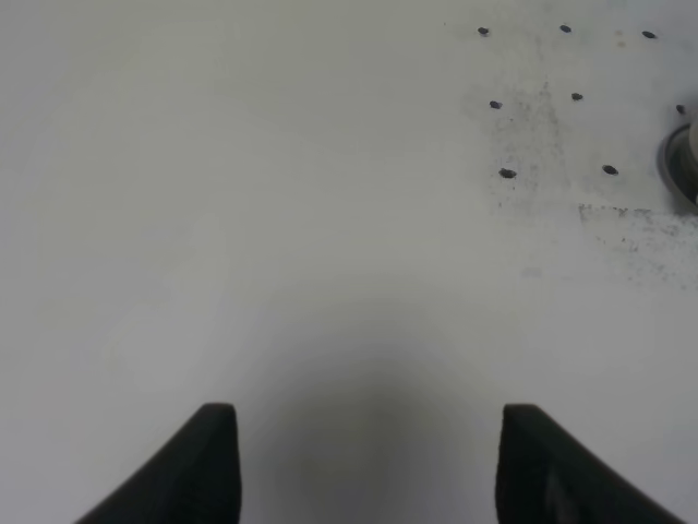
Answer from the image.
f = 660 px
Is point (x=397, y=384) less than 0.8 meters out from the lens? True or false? true
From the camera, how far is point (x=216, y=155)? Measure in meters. 0.429
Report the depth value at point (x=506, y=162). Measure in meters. 0.443
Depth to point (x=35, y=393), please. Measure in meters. 0.337
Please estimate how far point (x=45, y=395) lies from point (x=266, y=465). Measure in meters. 0.118
